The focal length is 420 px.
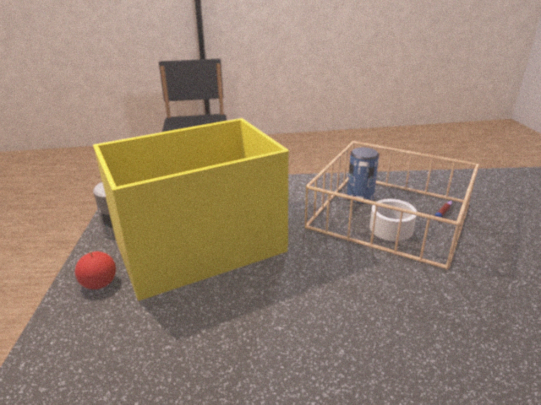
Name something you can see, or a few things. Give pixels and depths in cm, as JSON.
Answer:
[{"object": "can", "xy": [363, 174], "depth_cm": 96.7}]

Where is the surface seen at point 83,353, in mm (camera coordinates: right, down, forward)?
(-283, 228, 636)

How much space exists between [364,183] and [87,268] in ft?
2.008

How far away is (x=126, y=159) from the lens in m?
0.810

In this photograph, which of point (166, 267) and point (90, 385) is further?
point (166, 267)

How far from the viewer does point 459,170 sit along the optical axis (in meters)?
1.164

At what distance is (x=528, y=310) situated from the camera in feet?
2.294

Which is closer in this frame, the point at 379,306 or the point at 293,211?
the point at 379,306

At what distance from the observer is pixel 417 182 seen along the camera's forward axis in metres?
1.102

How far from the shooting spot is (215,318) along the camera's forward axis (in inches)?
27.31

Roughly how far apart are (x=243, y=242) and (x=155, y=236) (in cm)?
16.8

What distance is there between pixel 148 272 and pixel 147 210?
0.389 ft

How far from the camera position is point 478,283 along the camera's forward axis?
758 millimetres

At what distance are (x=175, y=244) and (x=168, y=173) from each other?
20.3 centimetres

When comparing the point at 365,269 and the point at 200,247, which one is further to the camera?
the point at 365,269

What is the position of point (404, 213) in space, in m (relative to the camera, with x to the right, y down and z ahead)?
(0.294, 0.025, 0.923)

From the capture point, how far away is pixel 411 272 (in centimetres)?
78.7

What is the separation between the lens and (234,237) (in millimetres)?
769
